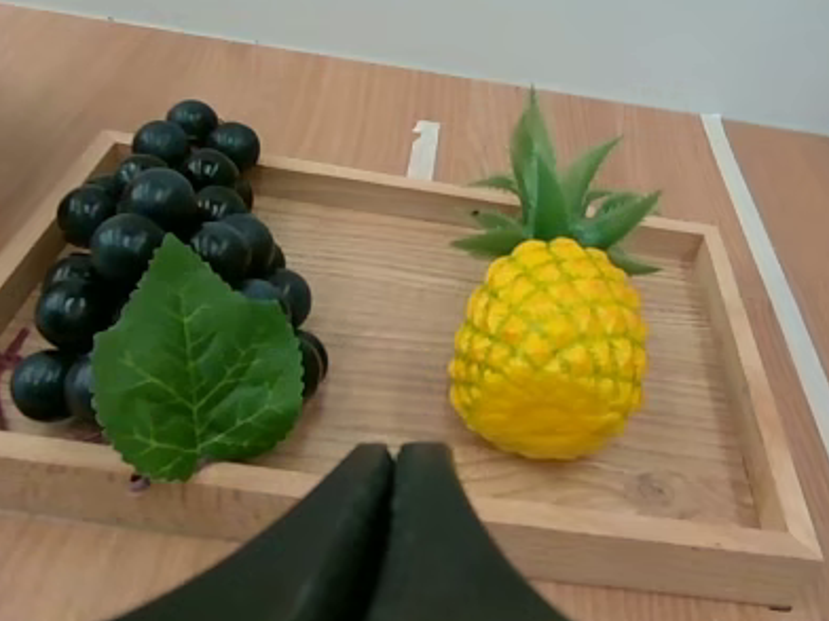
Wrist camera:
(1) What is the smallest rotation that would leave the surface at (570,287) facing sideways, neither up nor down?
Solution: 88°
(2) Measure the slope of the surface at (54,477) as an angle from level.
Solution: 87°
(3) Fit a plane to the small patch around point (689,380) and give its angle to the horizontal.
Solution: 1°
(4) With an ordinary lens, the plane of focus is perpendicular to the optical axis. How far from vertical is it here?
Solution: 43°
